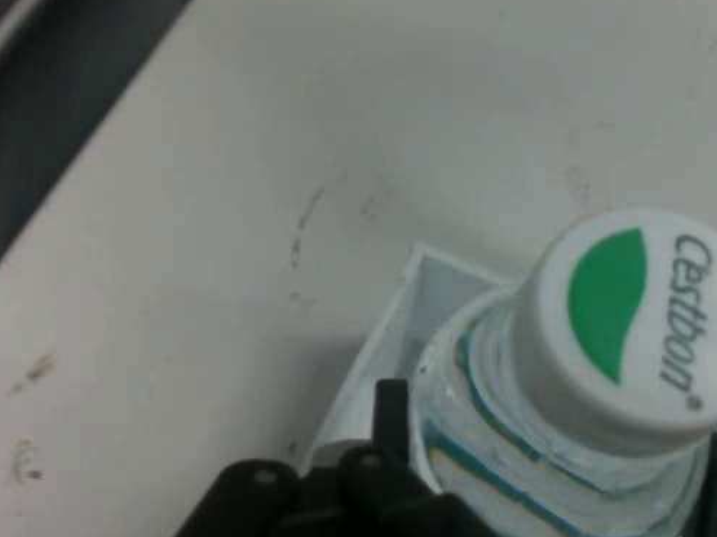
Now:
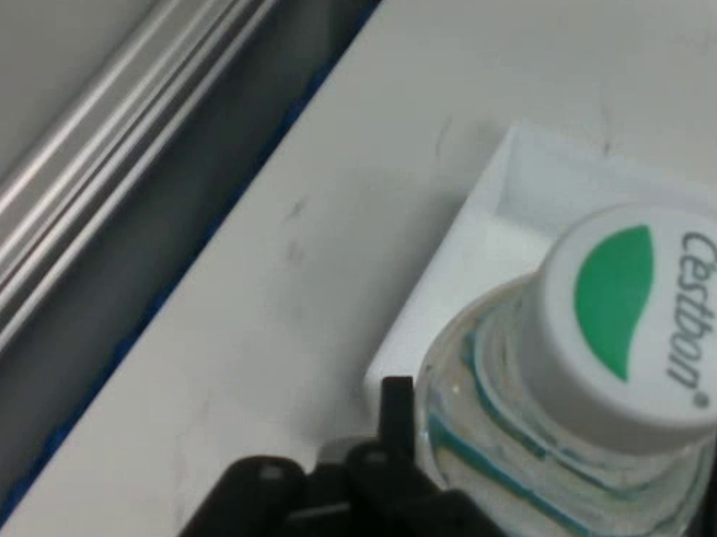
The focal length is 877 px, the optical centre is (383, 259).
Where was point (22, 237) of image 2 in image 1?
out of view
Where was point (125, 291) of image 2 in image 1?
out of view
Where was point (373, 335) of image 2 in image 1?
out of view
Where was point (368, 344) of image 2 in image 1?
out of view
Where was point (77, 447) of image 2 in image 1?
out of view
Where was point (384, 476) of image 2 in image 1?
on the gripper
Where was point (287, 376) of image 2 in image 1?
out of view
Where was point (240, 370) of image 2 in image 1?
out of view
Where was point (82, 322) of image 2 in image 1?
out of view
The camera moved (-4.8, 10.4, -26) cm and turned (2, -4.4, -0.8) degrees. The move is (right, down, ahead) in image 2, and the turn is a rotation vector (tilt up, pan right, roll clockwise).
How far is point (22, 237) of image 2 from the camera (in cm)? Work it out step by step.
In image 1: out of view, so can't triangulate
Depth by eye ≈ 58.0 cm
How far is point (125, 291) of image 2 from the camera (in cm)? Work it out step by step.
In image 1: out of view, so can't triangulate
Depth by eye ≈ 72.9 cm
